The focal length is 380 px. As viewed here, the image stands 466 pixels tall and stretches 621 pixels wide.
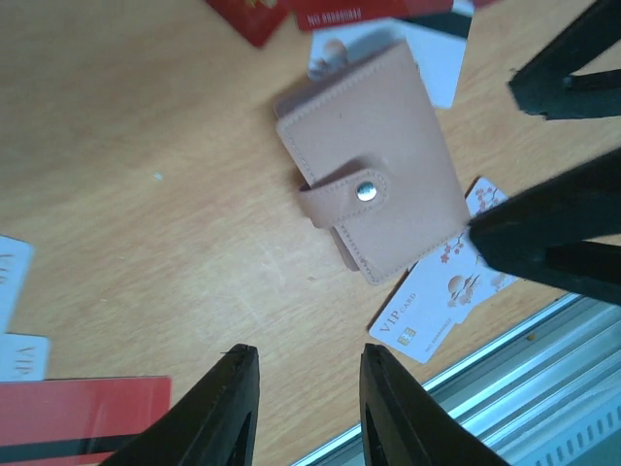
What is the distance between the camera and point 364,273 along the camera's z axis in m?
0.210

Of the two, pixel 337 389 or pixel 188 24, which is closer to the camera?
pixel 188 24

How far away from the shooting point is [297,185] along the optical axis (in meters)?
0.199

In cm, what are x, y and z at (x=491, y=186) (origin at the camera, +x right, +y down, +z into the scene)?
(11.3, -2.7, 23.2)

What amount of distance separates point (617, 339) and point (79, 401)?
0.388m

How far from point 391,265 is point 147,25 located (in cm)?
16.5

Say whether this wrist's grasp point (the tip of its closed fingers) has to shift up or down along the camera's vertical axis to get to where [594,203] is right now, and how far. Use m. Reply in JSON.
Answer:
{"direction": "up", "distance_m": 0.038}

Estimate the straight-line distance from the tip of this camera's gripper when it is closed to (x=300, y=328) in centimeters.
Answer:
13.1

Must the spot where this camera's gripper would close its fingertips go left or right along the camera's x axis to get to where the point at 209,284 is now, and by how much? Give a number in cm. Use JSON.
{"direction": "left", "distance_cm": 5.3}

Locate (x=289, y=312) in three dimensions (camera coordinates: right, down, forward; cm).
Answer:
(-1.0, 4.7, 21.9)

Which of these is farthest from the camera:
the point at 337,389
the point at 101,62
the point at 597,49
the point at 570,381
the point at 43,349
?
the point at 570,381

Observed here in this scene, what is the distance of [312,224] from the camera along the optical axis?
208 millimetres

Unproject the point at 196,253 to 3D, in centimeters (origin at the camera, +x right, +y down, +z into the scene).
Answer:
(-5.7, 1.2, 19.4)

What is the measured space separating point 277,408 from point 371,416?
6.53 inches

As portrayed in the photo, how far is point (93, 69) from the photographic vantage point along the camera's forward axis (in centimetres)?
16.1

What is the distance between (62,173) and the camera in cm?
16.8

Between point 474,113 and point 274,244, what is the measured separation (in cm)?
13.7

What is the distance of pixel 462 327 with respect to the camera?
0.259 meters

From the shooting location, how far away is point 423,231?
0.207 metres

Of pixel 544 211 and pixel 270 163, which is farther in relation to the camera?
pixel 270 163

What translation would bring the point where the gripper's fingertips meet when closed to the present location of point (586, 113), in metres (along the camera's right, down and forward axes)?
(0.086, -0.070, 0.021)

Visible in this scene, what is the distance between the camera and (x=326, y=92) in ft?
0.573

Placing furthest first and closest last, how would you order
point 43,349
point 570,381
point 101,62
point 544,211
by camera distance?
point 570,381 > point 43,349 > point 101,62 > point 544,211

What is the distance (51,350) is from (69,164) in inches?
3.70

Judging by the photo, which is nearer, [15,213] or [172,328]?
[15,213]

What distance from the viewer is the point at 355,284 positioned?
0.226m

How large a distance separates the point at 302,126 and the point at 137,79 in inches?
2.97
